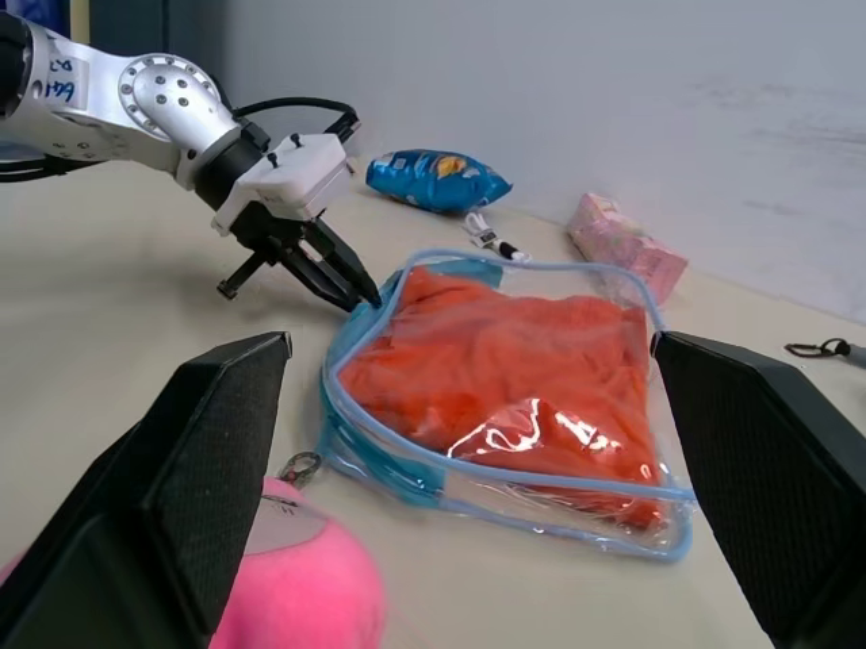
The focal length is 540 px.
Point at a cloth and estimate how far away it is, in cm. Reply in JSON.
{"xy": [494, 379], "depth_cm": 29.3}
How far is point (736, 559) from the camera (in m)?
0.075
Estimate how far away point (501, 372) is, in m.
0.300
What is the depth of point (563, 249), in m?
0.726
